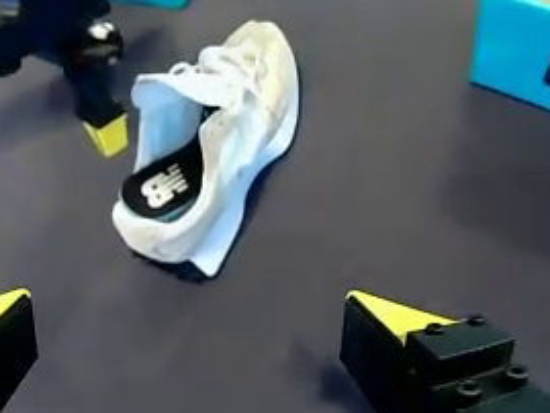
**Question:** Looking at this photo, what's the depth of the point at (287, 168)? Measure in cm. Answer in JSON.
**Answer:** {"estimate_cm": 45.2}

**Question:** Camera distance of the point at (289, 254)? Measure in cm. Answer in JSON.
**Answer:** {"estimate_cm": 42.5}

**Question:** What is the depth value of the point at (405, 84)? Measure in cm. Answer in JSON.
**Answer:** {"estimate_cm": 44.1}

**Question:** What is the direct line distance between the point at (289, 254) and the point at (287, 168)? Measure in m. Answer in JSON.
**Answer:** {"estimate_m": 0.091}

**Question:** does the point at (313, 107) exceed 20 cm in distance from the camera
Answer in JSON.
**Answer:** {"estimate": true}

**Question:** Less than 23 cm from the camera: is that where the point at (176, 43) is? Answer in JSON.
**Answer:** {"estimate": false}

